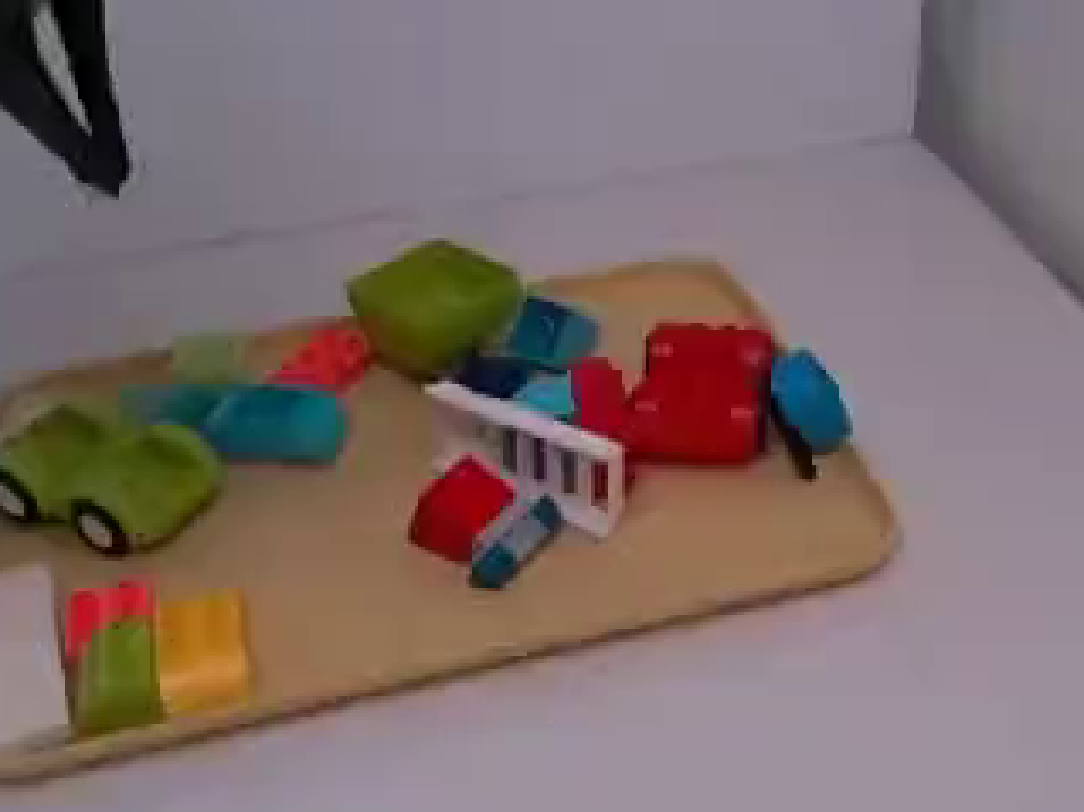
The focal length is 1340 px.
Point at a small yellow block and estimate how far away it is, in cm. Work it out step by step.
Location: (208, 674)
Endpoints: (158, 658), (246, 647)
Size in pixels = √((246 − 158)² + (658 − 647)²) = 89 px
Real size ≈ 3.2 cm
Distance = focal length × real size ÷ size in pixels = 1340 × 3.2 ÷ 89 = 48.2 cm
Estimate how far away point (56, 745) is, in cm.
47.7
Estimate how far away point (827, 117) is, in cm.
86.4
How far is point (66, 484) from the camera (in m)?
0.56
